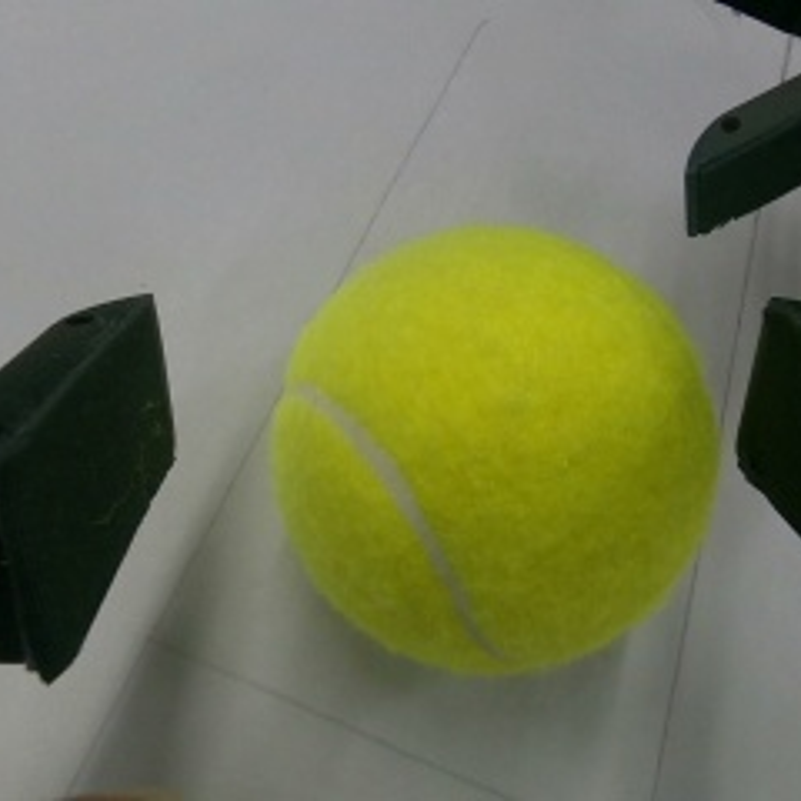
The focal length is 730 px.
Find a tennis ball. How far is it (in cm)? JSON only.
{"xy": [495, 458], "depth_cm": 8.1}
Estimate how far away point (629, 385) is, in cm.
8.6
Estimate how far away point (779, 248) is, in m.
0.198
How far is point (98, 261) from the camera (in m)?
0.149
